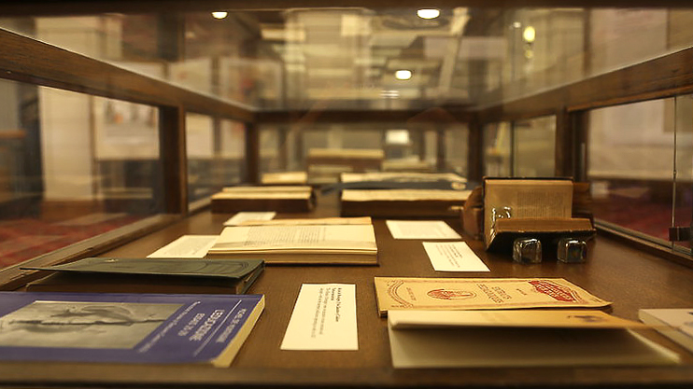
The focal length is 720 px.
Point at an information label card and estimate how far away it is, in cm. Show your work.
Pixel: (323, 318)
Edge pixels: (282, 349), (355, 291)
Span in pixels = √((355 - 282)² + (349 - 291)²) = 93 px
True span ≈ 7.6 cm
Depth = focal length · true span / span in pixels = 720 · 7.6 / 93 = 58.8 cm
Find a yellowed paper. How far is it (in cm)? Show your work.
Pixel: (509, 320)
Edge pixels: (388, 318), (645, 326)
Span in pixels = √((645 - 388)² + (326 - 318)²) = 257 px
True span ≈ 18.4 cm
Depth = focal length · true span / span in pixels = 720 · 18.4 / 257 = 51.5 cm
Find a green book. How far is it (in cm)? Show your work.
Pixel: (149, 276)
Edge pixels: (24, 269), (261, 270)
Span in pixels = √((261 - 24)² + (270 - 269)²) = 237 px
True span ≈ 21.3 cm
Depth = focal length · true span / span in pixels = 720 · 21.3 / 237 = 64.7 cm
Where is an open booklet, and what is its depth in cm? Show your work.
Pixel: (519, 340)
Edge pixels: (390, 338), (676, 354)
Span in pixels = √((676 - 390)² + (354 - 338)²) = 286 px
True span ≈ 20.0 cm
Depth = focal length · true span / span in pixels = 720 · 20.0 / 286 = 50.3 cm
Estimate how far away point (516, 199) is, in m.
0.874
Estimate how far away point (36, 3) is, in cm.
54.0
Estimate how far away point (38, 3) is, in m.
0.540
